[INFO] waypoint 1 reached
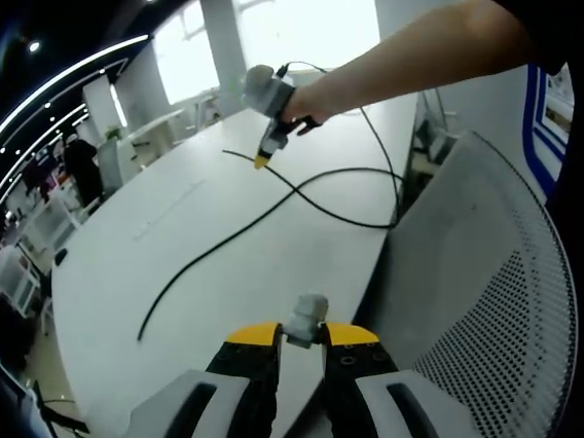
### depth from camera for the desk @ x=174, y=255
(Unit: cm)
Approximately 42.6 centimetres.

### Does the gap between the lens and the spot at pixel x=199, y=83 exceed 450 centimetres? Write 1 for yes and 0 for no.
0

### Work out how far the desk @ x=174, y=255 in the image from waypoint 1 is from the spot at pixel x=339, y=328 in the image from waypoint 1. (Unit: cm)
About 43.4 centimetres, straight-line.

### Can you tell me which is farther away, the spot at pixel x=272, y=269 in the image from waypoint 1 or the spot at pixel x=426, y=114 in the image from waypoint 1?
I'd go with the spot at pixel x=426, y=114 in the image from waypoint 1.

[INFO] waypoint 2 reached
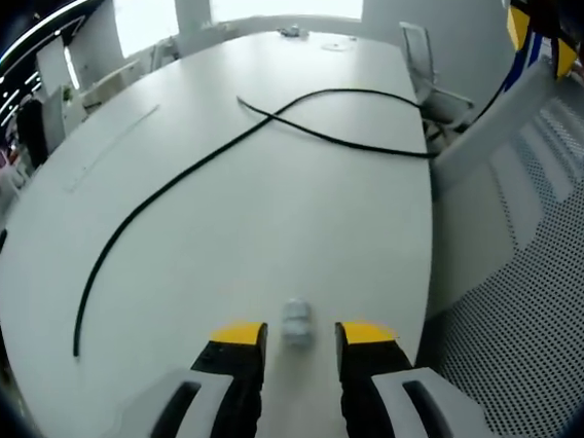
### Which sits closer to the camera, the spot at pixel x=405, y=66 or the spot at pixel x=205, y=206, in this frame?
The spot at pixel x=205, y=206 is the nearer one.

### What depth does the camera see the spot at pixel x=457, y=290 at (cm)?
It's about 15.2 centimetres away.

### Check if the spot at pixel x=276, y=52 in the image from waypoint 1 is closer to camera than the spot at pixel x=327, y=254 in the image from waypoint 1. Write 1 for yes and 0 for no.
0

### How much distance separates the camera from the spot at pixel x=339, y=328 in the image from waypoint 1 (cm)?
About 9.7 centimetres.

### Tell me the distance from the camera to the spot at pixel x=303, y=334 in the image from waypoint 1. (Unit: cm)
Estimated at 10.5 centimetres.

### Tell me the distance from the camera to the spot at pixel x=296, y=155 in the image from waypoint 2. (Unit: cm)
I'd say 25.4 centimetres.

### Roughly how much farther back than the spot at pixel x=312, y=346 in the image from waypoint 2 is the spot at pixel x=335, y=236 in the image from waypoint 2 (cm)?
The spot at pixel x=335, y=236 in the image from waypoint 2 is 5.3 centimetres farther back.

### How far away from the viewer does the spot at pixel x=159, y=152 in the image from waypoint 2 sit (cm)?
I'd estimate 28.0 centimetres.

